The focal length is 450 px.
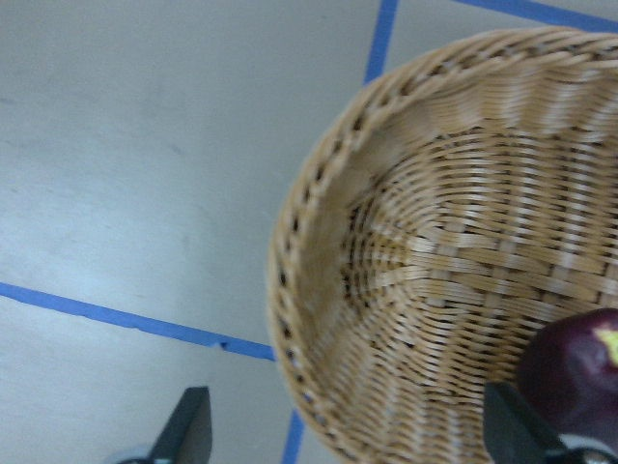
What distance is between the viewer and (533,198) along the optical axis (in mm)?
263

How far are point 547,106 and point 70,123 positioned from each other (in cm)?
27.7

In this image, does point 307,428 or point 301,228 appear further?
point 307,428

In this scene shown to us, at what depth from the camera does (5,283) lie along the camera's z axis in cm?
29.3

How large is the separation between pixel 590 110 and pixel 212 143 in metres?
0.212

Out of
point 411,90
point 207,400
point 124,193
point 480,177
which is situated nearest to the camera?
point 207,400

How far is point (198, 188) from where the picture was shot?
0.279 m

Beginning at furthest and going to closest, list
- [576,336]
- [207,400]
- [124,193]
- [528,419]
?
[124,193]
[576,336]
[207,400]
[528,419]

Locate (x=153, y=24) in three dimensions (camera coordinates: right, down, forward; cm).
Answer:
(-9.4, -12.4, 26.7)

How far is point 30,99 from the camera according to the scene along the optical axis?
0.905 feet

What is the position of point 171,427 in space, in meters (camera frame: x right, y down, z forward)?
(-0.037, 0.052, 0.119)

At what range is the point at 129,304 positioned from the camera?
291mm

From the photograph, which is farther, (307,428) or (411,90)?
(307,428)

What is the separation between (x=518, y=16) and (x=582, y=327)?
0.177m

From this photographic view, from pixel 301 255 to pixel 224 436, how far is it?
0.534 ft

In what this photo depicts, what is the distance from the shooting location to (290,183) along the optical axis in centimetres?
27.6

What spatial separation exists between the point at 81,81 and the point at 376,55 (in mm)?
179

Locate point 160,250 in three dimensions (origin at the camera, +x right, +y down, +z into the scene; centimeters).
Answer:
(-9.5, 1.2, 28.5)

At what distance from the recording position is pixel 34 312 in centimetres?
29.4

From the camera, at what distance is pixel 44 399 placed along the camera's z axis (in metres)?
0.303

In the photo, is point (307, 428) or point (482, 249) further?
point (307, 428)

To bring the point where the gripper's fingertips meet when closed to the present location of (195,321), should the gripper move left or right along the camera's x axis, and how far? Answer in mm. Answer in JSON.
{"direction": "left", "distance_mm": 86}

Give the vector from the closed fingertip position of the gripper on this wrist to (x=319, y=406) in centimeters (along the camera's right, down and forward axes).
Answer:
(-0.8, 2.9, 6.2)

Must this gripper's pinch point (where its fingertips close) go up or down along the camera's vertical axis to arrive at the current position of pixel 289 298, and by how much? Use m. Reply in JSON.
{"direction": "up", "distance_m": 0.026}

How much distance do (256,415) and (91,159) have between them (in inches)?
7.71

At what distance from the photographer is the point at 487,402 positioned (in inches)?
5.61

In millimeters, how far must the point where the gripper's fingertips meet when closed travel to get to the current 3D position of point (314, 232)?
82
